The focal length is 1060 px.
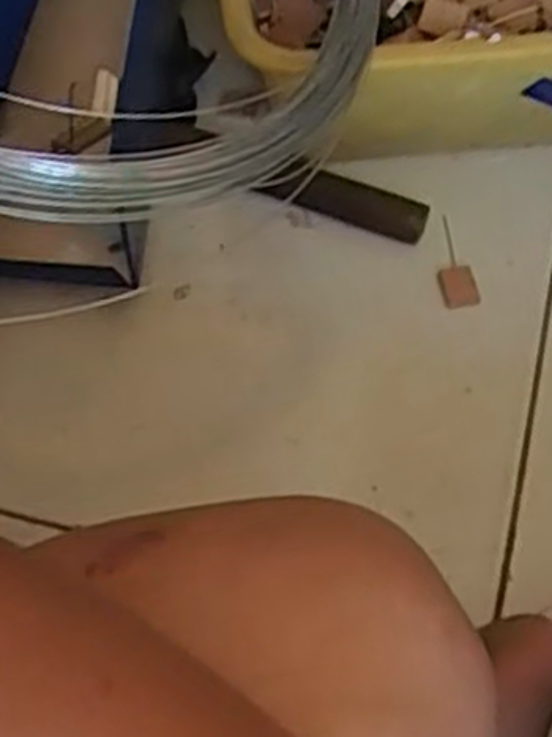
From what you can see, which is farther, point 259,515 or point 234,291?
point 234,291

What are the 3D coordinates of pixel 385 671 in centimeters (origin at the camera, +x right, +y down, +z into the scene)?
(3.3, 9.1, 31.9)

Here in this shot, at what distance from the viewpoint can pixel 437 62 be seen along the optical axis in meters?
0.54

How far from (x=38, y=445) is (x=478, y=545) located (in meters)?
0.24

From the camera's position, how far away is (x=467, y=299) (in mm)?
613

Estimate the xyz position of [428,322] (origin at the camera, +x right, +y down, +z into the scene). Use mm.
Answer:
(86, -26, 604)

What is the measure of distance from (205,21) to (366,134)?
15.6 cm

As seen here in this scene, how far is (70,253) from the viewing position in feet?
1.94

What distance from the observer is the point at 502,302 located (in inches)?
24.09

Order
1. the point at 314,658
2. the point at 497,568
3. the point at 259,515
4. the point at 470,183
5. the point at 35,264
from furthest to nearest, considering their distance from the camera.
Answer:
the point at 470,183
the point at 35,264
the point at 497,568
the point at 259,515
the point at 314,658

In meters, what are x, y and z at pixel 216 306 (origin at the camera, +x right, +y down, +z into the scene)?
(-0.034, -0.035, 0.606)

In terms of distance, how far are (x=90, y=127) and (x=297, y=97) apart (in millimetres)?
99

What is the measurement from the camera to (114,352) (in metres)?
0.59

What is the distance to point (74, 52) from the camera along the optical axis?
671mm

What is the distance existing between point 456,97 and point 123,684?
426 millimetres

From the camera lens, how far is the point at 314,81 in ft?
1.69

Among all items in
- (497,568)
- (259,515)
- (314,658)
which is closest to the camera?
(314,658)

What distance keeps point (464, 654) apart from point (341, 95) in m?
0.28

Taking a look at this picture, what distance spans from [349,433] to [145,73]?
0.26 meters

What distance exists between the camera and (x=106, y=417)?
22.92 inches

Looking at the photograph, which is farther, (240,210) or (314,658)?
(240,210)

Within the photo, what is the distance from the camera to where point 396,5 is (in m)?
0.58

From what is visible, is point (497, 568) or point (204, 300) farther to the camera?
point (204, 300)
